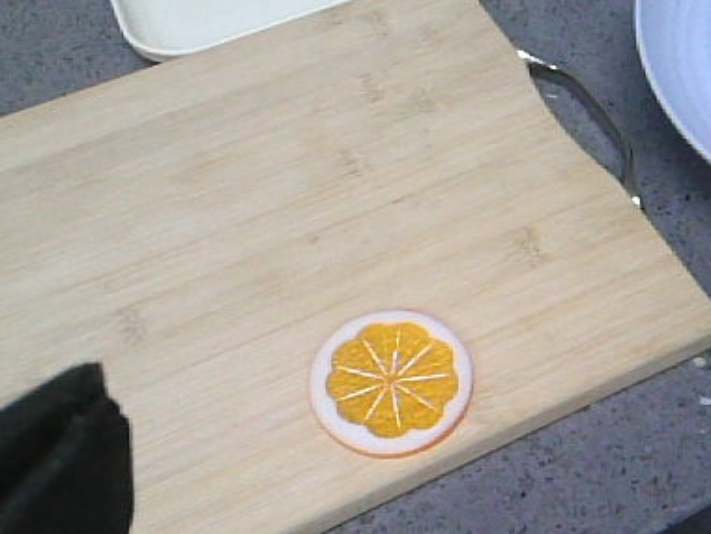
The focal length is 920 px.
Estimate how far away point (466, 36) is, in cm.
43.8
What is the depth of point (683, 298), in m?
0.343
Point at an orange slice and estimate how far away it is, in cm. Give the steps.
Location: (393, 373)
Edges: (309, 384), (470, 384)
Apparent span = 470 − 309 = 161 px
True span ≈ 5.8 cm
Distance = focal length × true span ÷ apparent span = 920 × 5.8 ÷ 161 = 33.1 cm
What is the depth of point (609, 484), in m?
0.316
